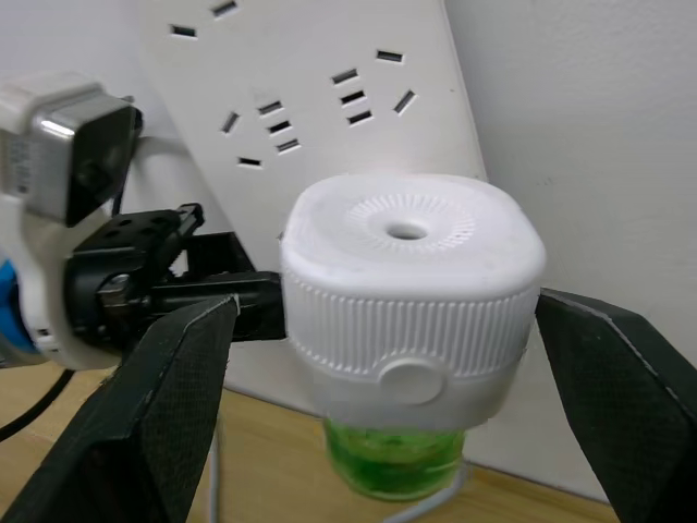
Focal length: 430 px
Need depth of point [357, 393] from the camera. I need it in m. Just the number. 0.088
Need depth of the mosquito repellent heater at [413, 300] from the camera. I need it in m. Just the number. 0.077
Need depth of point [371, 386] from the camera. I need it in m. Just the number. 0.086
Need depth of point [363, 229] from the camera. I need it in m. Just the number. 0.094
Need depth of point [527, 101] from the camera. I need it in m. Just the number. 0.153
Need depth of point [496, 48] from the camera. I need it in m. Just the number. 0.145
